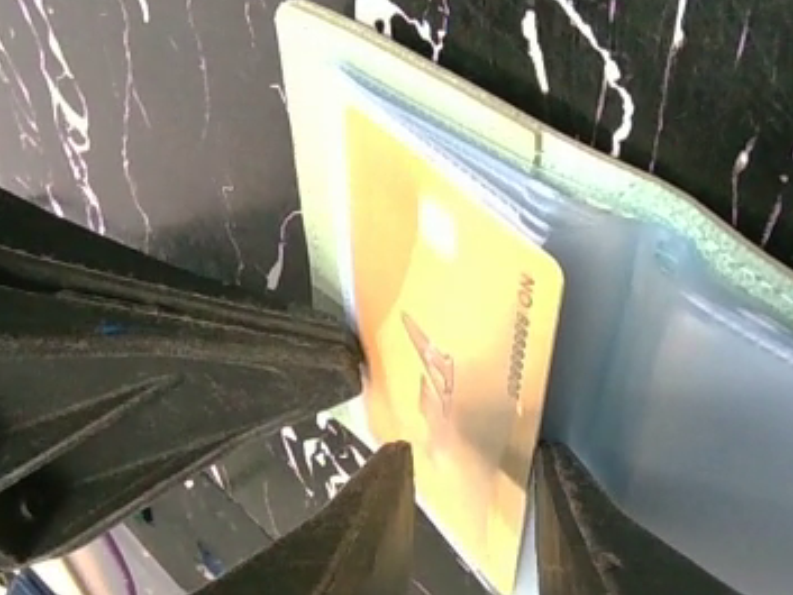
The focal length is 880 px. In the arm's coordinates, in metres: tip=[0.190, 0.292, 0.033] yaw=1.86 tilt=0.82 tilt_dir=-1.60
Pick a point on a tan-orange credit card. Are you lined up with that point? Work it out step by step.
Tan-orange credit card: at (452, 293)
Where the gripper would land, going straight down: (504, 443)
Offset right in the image ≈ -0.014 m
Offset up in the image ≈ 0.024 m
Image right, in the arm's axes = (cos(yaw), sin(yaw)) = (cos(1.86), sin(1.86)) = (-0.285, 0.958)
Image up, in the arm's axes = (-sin(yaw), cos(yaw)) = (-0.958, -0.285)
Move = offset right · image right + offset up · image up = -0.014 · (-0.285, 0.958) + 0.024 · (-0.958, -0.285) = (-0.019, -0.020) m
Target = tip + move = (0.190, 0.292) + (-0.019, -0.020) = (0.171, 0.272) m
Distance to move = √((-0.019)² + (-0.020)²) = 0.028 m
Lined up (within 0.02 m)? 0.028 ≥ 0.02, so no
